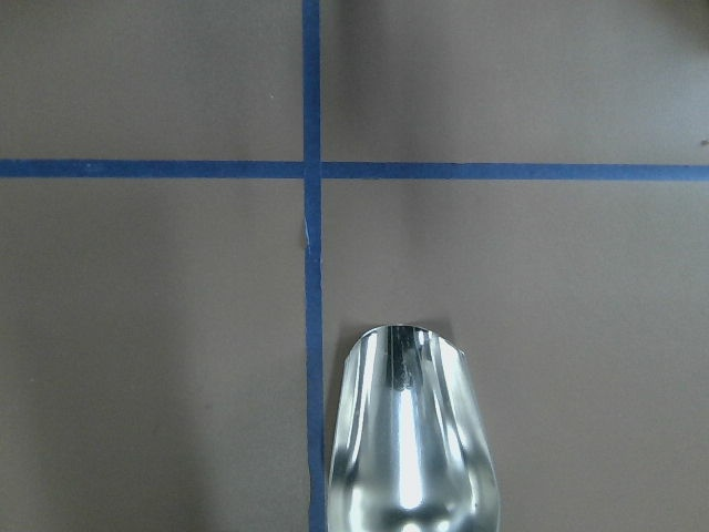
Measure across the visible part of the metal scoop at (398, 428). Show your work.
True span ~ 9.0 cm
Edges: (336, 428), (482, 428)
Span in pixels = 482 - 336 = 146 px
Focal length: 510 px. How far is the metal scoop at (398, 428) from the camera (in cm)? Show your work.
Depth = focal length * true span / span in pixels = 510 * 9.0 / 146 = 31.4 cm
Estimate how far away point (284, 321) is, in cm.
30.5
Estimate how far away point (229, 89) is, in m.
0.292
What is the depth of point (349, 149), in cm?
30.4
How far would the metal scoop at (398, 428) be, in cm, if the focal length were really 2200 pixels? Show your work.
Depth = focal length * true span / span in pixels = 2200 * 9.0 / 146 = 135.6 cm
